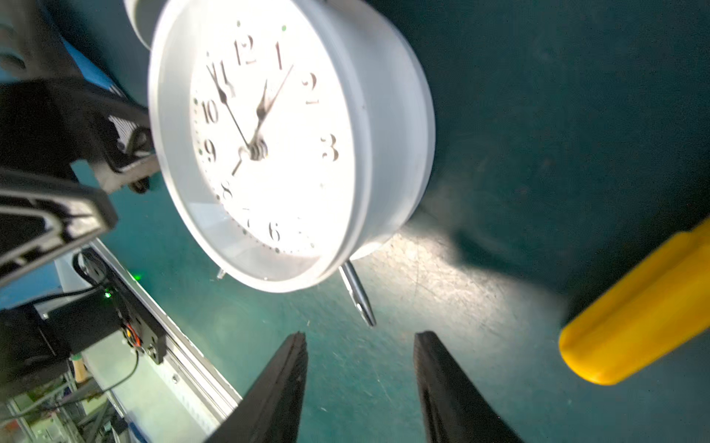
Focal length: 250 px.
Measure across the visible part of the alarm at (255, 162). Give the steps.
Physical span ≈ 12.1 cm
Edges: (159, 162), (432, 162)
Apparent span = 432 - 159 = 273 px
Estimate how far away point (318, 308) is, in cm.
17.0
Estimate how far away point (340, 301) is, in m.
0.159
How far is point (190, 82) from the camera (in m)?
0.102
